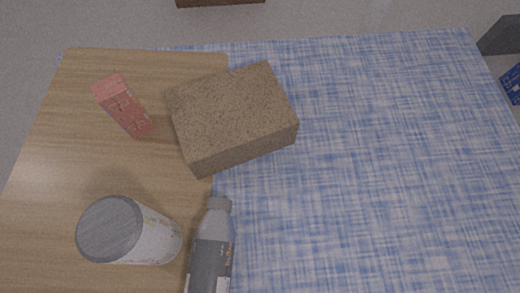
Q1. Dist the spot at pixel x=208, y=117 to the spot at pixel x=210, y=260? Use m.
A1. 0.16 m

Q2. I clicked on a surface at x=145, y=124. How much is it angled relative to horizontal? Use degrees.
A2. 90 deg

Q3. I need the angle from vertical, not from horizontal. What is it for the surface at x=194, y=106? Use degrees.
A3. 90 deg

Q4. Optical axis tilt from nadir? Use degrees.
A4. 24 deg

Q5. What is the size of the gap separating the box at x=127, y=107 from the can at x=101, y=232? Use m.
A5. 0.12 m

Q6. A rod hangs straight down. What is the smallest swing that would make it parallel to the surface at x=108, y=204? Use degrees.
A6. 90 deg

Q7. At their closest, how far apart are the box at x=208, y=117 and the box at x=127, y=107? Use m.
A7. 0.03 m

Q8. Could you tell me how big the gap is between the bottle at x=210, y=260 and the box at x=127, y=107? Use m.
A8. 0.14 m

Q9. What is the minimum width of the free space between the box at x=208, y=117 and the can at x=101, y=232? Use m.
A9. 0.06 m

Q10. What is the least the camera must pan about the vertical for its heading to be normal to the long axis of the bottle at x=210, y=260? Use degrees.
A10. 85 deg

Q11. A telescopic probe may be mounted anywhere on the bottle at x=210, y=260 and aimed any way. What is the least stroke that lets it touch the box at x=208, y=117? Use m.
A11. 0.04 m

